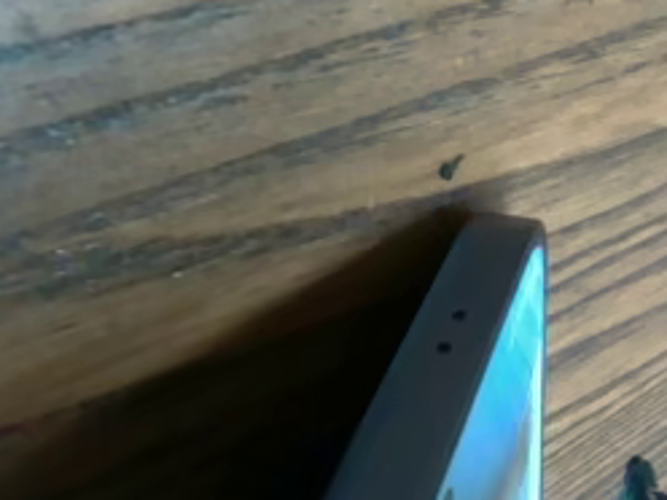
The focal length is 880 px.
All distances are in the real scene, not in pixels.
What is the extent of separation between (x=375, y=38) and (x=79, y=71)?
0.084ft

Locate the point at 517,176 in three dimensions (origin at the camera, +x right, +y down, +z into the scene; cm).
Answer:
(2.1, -0.8, 9.7)

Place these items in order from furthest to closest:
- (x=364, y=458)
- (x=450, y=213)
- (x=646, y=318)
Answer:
1. (x=646, y=318)
2. (x=450, y=213)
3. (x=364, y=458)

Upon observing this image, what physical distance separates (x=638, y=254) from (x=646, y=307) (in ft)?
0.038

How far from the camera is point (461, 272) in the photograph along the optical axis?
0.088 m

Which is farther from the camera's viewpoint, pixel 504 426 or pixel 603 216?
pixel 603 216

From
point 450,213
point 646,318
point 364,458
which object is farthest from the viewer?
point 646,318

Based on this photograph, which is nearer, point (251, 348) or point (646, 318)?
point (251, 348)

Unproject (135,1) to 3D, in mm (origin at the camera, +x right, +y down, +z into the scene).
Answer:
(-14, -18, 65)

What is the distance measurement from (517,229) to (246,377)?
1.25 inches

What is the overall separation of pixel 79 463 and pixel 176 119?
32 millimetres

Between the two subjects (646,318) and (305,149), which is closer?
(305,149)

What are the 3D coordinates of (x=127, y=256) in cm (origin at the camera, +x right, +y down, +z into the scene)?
(-1.6, 0.0, 7.4)

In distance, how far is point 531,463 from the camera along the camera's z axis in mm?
98

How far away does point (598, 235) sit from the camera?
0.364 feet

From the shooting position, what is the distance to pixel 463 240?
0.092 metres

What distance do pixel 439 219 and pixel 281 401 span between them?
25 millimetres

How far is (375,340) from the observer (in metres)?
0.095

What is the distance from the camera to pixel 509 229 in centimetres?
9.2

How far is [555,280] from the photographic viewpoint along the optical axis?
0.359ft

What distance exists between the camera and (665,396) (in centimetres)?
14.3

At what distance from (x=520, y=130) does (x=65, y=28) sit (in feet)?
0.161

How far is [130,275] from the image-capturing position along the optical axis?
0.075 m
